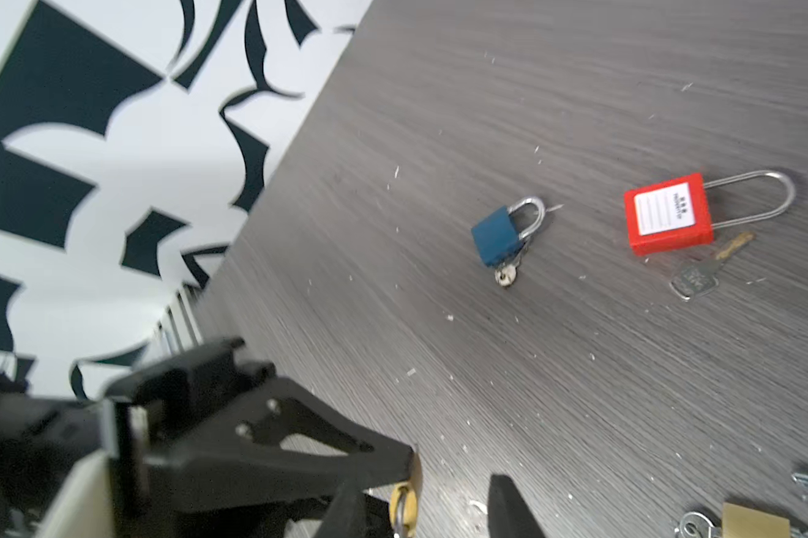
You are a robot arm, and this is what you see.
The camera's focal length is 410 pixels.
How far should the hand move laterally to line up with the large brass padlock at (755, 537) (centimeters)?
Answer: right: 16.3 cm
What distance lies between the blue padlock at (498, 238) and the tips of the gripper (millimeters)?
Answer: 257 mm
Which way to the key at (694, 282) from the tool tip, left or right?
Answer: right
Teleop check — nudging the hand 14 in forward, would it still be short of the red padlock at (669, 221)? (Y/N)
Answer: N
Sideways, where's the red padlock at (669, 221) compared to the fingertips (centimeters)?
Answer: right: 15.4 cm
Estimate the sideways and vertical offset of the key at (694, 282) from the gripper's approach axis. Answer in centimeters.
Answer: right: 16.8 cm / down: 3.8 cm
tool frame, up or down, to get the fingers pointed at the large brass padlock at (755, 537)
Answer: down
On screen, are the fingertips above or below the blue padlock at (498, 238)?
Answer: below
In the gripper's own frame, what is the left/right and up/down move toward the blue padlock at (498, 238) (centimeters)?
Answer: right: 5.9 cm / down: 4.7 cm
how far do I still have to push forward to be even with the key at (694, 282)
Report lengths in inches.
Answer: 6.3 in
